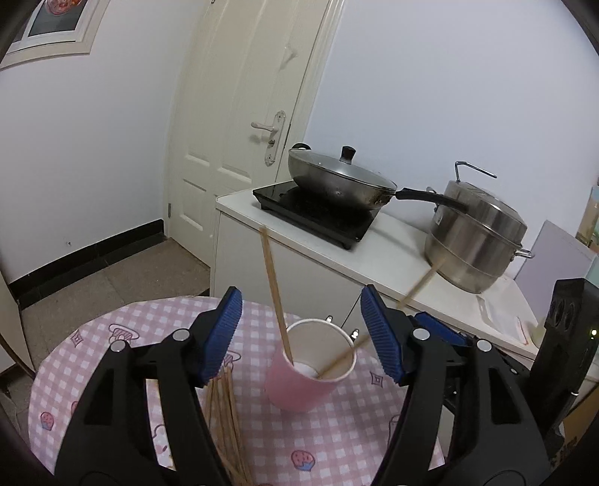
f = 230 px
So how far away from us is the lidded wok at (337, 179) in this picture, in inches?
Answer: 19.9 in.
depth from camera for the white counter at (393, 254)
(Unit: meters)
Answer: 0.546 m.
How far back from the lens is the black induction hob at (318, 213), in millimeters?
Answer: 545 mm.
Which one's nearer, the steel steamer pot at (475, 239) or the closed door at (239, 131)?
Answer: The steel steamer pot.
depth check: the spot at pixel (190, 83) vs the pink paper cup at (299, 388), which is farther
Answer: The spot at pixel (190, 83).
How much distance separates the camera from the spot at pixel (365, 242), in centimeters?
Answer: 56.5 cm.
